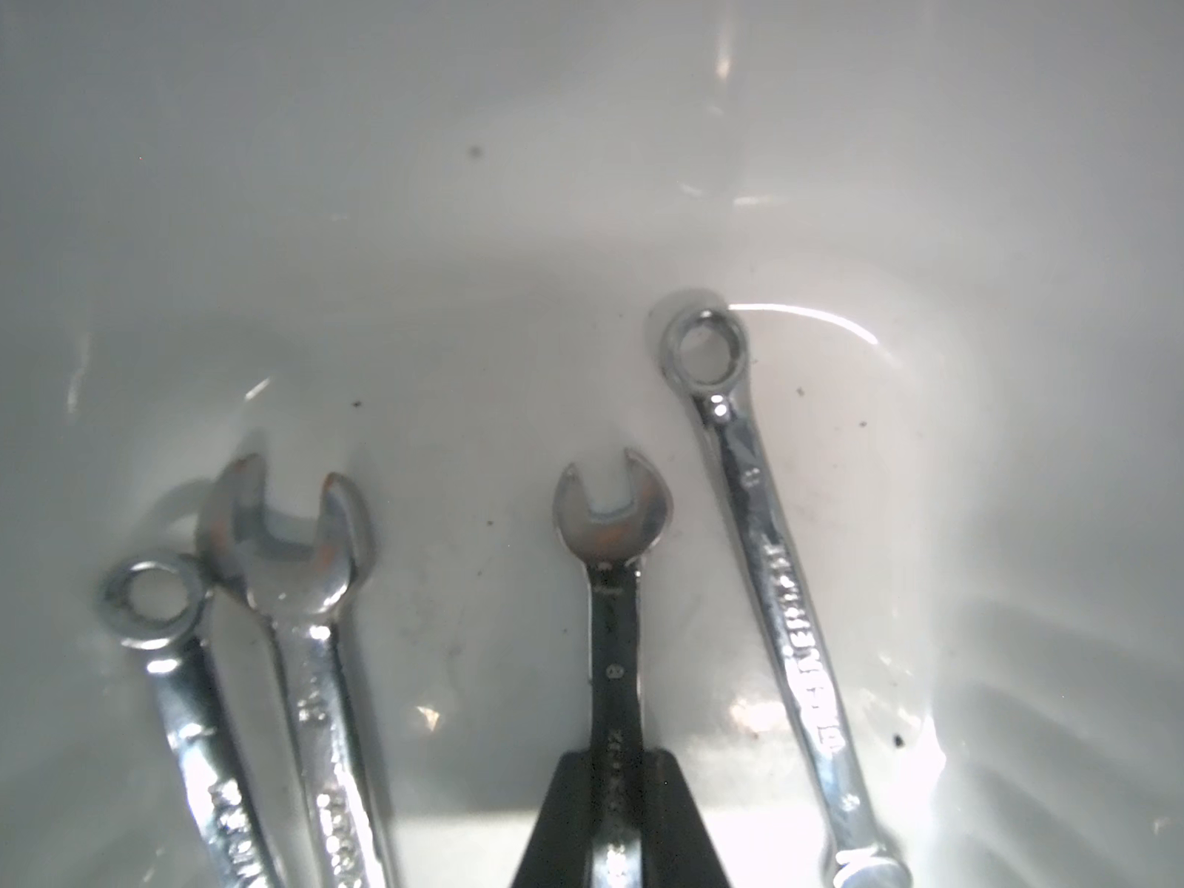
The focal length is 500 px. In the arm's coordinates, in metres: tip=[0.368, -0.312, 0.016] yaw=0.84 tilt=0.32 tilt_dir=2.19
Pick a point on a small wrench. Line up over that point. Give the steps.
Small wrench: pixel (293, 581)
Going straight down, the gripper lands at: (616, 755)
Gap right in the picture: about -0.055 m
Gap up in the picture: about 0.034 m
Picture right, in the arm's axes = (cos(yaw), sin(yaw)) = (cos(0.84), sin(0.84)) = (0.667, 0.745)
Picture up, in the arm's axes = (-sin(yaw), cos(yaw)) = (-0.745, 0.667)
Move = gap right * picture right + gap up * picture up = -0.055 * (0.667, 0.745) + 0.034 * (-0.745, 0.667) = (-0.062, -0.018) m
New position = tip + move = (0.368, -0.312) + (-0.062, -0.018) = (0.306, -0.330) m
Length of the move = sqrt((-0.062)^2 + (-0.018)^2) = 0.065 m
Already lined up (within 0.02 m)? 0.065 >= 0.02, so no
